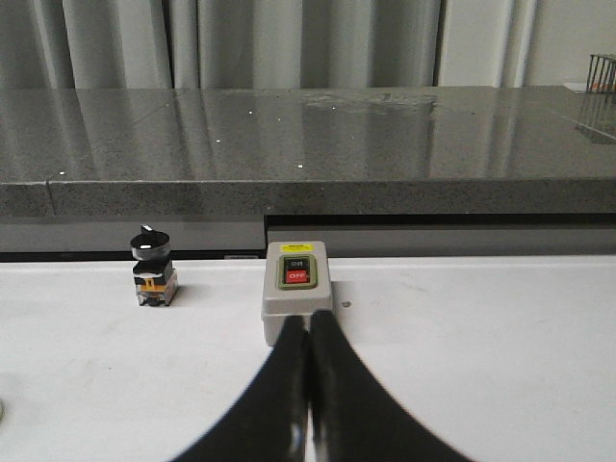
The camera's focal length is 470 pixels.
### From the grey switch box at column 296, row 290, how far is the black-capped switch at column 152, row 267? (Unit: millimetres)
roughly 144 millimetres

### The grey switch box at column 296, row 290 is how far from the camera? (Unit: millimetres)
Roughly 400 millimetres.

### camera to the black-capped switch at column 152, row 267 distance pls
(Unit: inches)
The black-capped switch at column 152, row 267 sits about 18 inches away.

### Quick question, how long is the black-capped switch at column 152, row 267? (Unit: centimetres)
Maybe 8 centimetres.

